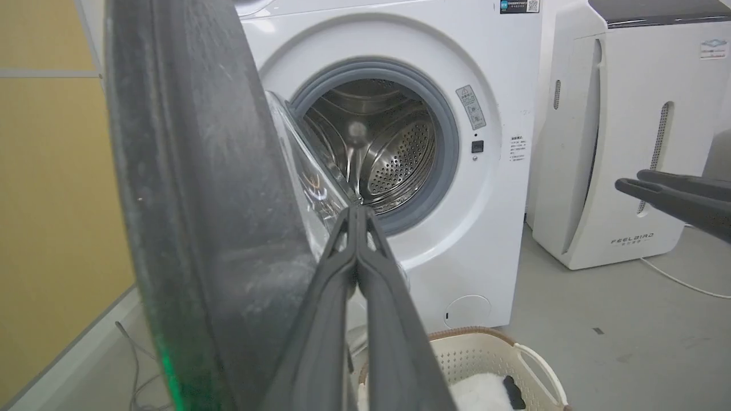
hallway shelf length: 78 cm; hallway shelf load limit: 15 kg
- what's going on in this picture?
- a dark gripper is in front of a white front-loading washing machine, with a laundry basket on the floor and another white appliance off to the right.
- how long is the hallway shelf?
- the hallway shelf is 78 cm long.
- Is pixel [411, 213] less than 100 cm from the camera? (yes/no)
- Yes
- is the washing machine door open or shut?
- it's open.
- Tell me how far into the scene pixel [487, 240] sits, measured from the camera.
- The distance between the lens and pixel [487, 240] is 57.8 cm.
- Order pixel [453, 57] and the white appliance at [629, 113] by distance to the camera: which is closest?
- Looking at pixel [453, 57] and the white appliance at [629, 113], what sits nearer the lens is pixel [453, 57].
